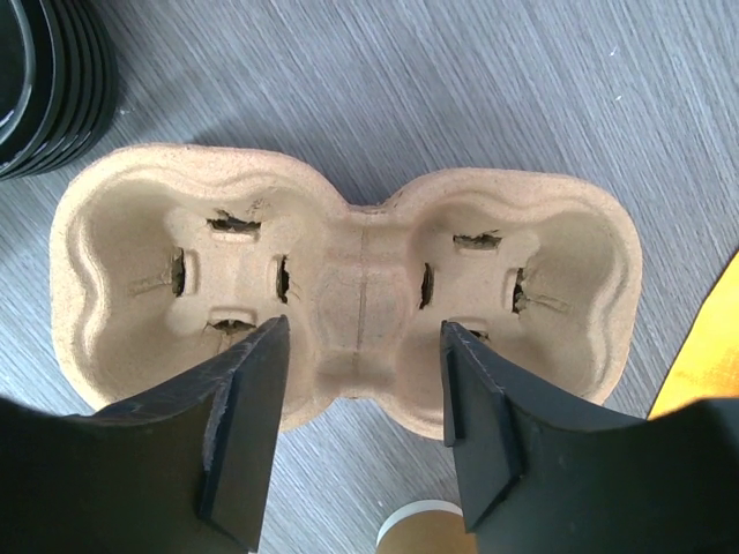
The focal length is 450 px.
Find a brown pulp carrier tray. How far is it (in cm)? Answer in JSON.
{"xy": [186, 245], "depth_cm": 19.2}
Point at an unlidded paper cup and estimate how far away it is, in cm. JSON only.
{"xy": [427, 525], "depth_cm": 25.5}
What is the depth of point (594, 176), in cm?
22.9
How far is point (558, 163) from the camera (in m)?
0.23
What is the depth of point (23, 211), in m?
0.21
